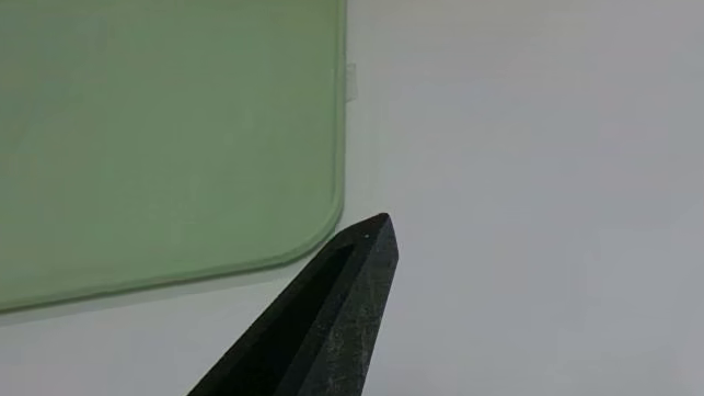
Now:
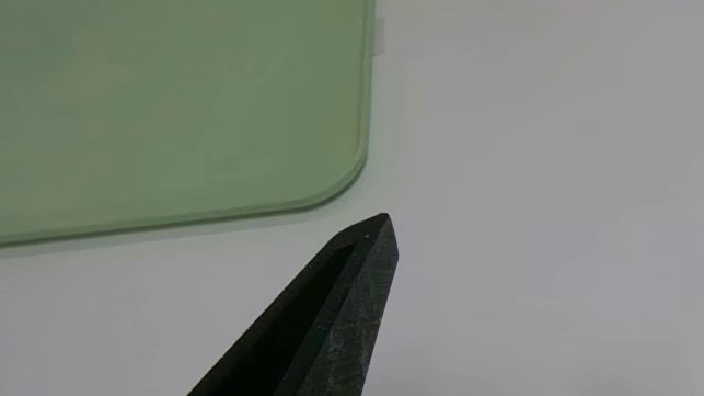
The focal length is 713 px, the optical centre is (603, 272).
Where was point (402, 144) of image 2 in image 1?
[380, 191]
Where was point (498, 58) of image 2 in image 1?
[475, 98]
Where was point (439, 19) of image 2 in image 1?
[413, 60]
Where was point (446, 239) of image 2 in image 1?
[429, 288]
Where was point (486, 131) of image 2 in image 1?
[466, 173]
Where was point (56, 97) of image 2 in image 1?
[19, 158]
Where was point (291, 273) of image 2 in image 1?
hidden
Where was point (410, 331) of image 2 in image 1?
[396, 388]
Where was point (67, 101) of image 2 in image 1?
[30, 162]
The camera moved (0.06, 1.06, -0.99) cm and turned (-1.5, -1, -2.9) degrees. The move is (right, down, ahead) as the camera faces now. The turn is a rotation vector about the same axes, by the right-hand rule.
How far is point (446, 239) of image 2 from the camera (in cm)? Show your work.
In image 1: (429, 288)
Lens distortion: small
With the camera's turn undone = (429, 288) rotated by (1.5, 1, 2.9) degrees = (442, 261)
Parallax in y = 261 - 239 = 22 px
Pixels from centre = 261 - 272 = -11 px
Depth = (focal length * move down - pixels from centre * move ahead) / parallax = (713 * 1.06 - (-11) * (-0.99)) / 22 = (755.78 - 10.89) / 22 = 744.89 / 22 = 33.9 cm
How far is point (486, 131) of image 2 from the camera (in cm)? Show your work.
In image 1: (466, 173)
Lens distortion: small
With the camera's turn undone = (466, 173) rotated by (1.5, 1, 2.9) degrees = (484, 148)
Parallax in y = 148 - 131 = 17 px
Pixels from centre = 148 - 272 = -124 px
Depth = (focal length * move down - pixels from centre * move ahead) / parallax = (713 * 1.06 - (-124) * (-0.99)) / 17 = (755.78 - 122.76) / 17 = 633.02 / 17 = 37.2 cm
